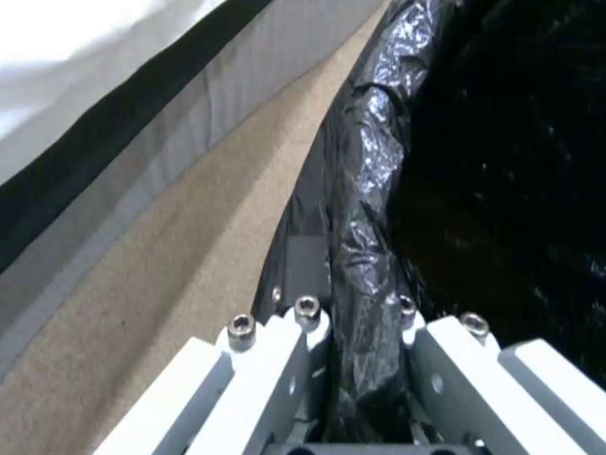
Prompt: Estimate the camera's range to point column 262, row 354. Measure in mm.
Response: It's roughly 80 mm from the lens.

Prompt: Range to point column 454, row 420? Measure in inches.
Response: Close to 3.0 in.

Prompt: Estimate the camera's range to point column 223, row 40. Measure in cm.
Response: Point column 223, row 40 sits about 47.6 cm away.

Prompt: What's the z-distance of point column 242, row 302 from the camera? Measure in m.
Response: Looks like 0.503 m.

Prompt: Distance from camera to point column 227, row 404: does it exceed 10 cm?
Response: no

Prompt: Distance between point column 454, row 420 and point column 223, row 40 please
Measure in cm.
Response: Around 48.9 cm, point to point.

